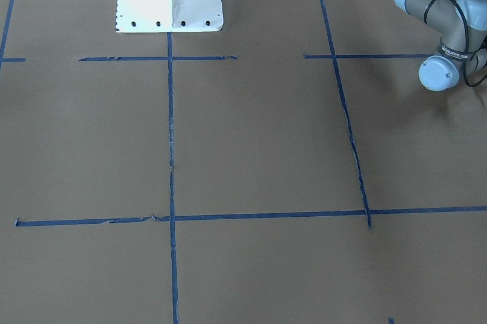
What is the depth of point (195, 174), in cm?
87.9
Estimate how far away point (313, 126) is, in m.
0.937
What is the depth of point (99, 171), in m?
0.874
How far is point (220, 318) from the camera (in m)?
0.760
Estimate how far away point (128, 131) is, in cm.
91.3
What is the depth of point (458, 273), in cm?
81.2
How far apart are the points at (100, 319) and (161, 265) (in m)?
0.144
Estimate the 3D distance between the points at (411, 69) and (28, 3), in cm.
96.9
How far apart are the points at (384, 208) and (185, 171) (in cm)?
42.0
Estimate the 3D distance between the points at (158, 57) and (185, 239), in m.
0.451
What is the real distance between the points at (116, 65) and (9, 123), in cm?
26.9
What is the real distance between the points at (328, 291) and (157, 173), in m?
0.411
